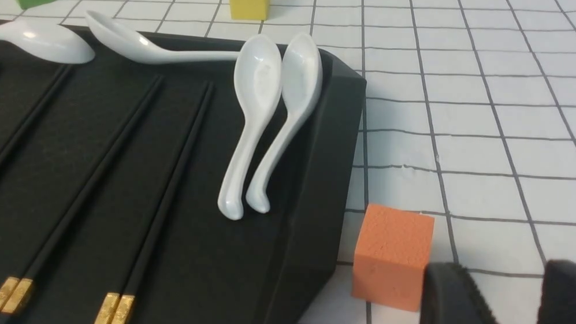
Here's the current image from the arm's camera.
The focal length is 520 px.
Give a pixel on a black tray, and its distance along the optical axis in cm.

(x=305, y=201), 29.3 centimeters

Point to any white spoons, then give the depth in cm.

(x=259, y=80), 39.4 centimeters

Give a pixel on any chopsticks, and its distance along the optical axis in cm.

(x=74, y=208), 33.6 centimeters

